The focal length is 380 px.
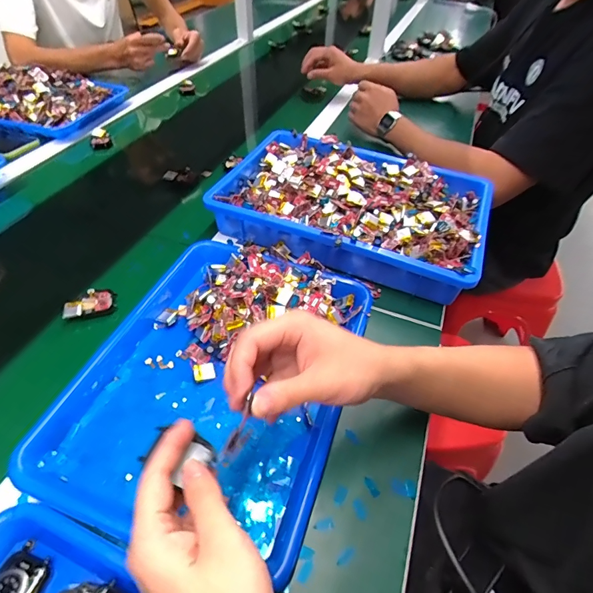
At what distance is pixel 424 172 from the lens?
58.6 centimetres

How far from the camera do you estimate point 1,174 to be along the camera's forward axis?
639 mm

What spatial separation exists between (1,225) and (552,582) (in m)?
0.81

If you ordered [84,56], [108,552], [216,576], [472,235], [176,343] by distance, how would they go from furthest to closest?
[84,56]
[472,235]
[176,343]
[108,552]
[216,576]

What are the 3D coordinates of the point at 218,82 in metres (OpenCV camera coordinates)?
(-0.264, -0.721, 1.282)

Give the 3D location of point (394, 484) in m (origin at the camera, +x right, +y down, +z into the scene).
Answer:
(0.089, 0.171, 0.346)

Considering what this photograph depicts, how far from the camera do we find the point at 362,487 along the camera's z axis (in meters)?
0.34

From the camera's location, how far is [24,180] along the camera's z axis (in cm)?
65.8

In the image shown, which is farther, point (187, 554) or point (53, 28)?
point (53, 28)

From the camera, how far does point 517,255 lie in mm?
864

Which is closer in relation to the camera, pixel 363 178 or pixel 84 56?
pixel 363 178

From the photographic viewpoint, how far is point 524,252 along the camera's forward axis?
2.803 ft

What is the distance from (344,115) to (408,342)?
53.6 centimetres

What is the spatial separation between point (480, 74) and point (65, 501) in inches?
38.66

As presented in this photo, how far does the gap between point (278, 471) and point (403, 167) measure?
484 mm

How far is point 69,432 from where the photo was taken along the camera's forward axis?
1.157 ft

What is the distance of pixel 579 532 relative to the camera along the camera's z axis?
28.6 centimetres

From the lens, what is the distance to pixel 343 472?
0.35 meters

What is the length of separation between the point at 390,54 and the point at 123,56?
722mm

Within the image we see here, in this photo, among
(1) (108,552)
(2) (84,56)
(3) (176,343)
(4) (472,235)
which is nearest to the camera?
(1) (108,552)

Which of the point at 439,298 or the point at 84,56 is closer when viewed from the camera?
the point at 439,298

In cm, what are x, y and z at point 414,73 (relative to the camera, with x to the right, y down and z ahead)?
(27.1, -51.4, 87.7)

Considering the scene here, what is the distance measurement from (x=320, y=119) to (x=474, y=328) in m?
0.87
